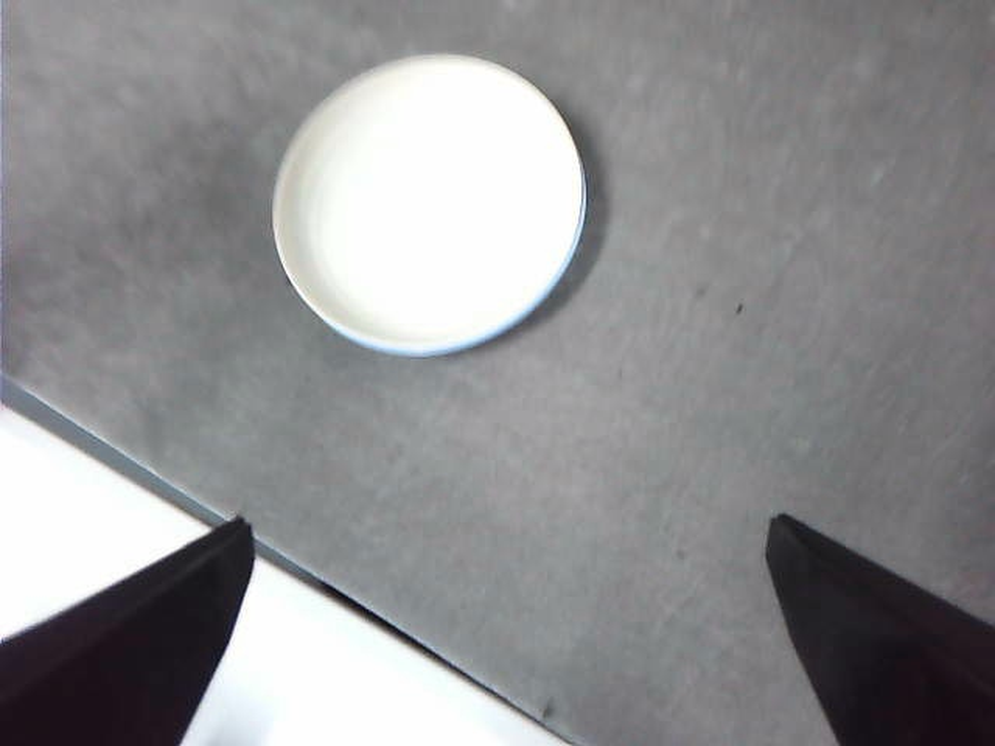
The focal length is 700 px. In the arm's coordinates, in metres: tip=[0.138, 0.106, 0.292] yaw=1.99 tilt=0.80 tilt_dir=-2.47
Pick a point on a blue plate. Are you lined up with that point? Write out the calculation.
Blue plate: at (572, 233)
Going straight down, the gripper lands at: (638, 625)
Offset right in the picture ≈ -0.024 m
Offset up in the picture ≈ 0.224 m
Picture right, in the arm's axes = (cos(yaw), sin(yaw)) = (cos(1.99), sin(1.99)) = (-0.407, 0.913)
Picture up, in the arm's axes = (-sin(yaw), cos(yaw)) = (-0.913, -0.407)
Move = offset right * picture right + offset up * picture up = -0.024 * (-0.407, 0.913) + 0.224 * (-0.913, -0.407) = (-0.195, -0.113) m
Target = tip + move = (0.138, 0.106) + (-0.195, -0.113) = (-0.057, -0.007) m
Distance to move = sqrt((-0.195)^2 + (-0.113)^2) = 0.225 m
Lined up (within 0.02 m)? 0.225 >= 0.02, so no
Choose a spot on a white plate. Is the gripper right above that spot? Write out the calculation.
White plate: at (428, 204)
Going straight down, the gripper lands at: (638, 625)
Offset right in the picture ≈ -0.123 m
Offset up in the picture ≈ 0.268 m
Picture right, in the arm's axes = (cos(yaw), sin(yaw)) = (cos(1.99), sin(1.99)) = (-0.407, 0.913)
Picture up, in the arm's axes = (-sin(yaw), cos(yaw)) = (-0.913, -0.407)
Move = offset right * picture right + offset up * picture up = -0.123 * (-0.407, 0.913) + 0.268 * (-0.913, -0.407) = (-0.195, -0.221) m
Target = tip + move = (0.138, 0.106) + (-0.195, -0.221) = (-0.057, -0.115) m
Distance to move = sqrt((-0.195)^2 + (-0.221)^2) = 0.295 m
Lined up (within 0.02 m)? 0.295 >= 0.02, so no
